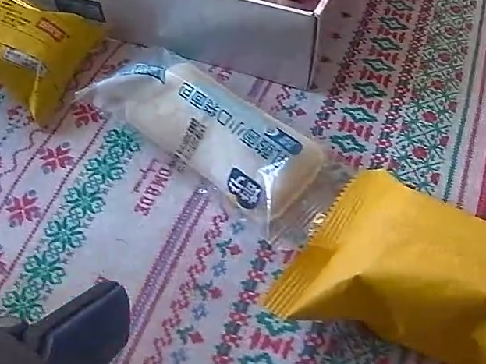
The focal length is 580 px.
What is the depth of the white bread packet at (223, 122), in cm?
24.0
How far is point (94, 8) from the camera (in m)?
0.272
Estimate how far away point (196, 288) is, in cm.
21.1
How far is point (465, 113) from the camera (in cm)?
27.4
